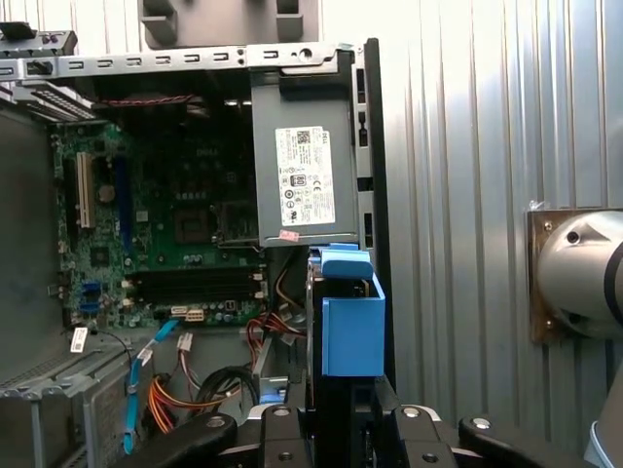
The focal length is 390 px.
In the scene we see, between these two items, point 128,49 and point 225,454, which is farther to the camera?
point 128,49

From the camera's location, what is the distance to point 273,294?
45.1cm

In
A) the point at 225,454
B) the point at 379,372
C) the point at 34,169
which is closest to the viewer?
the point at 225,454

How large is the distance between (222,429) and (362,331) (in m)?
0.049

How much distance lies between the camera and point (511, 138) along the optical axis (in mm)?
470

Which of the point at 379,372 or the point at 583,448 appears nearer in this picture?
the point at 379,372

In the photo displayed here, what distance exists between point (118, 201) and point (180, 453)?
41.2cm

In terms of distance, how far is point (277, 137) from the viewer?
307mm

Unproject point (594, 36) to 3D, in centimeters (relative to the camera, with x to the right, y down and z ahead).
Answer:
(34.9, -25.0, 47.0)

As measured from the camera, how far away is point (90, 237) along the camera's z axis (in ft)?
1.463

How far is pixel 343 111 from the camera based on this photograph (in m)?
0.306

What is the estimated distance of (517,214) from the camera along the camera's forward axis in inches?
18.59

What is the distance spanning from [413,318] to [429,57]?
1.050 feet

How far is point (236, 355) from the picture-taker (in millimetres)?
465

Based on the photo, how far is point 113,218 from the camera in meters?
0.446

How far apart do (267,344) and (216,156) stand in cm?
21.9

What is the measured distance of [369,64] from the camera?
29.6 cm

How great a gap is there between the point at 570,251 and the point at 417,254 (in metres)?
0.169

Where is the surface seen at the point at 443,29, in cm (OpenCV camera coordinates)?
(16.1, -25.6, 46.6)

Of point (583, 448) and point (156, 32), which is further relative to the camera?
point (583, 448)

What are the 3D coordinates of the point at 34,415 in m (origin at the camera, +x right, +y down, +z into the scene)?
(-0.226, 0.144, 0.311)

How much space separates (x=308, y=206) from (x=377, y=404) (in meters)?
0.202

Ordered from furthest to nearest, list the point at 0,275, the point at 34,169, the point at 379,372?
1. the point at 34,169
2. the point at 0,275
3. the point at 379,372
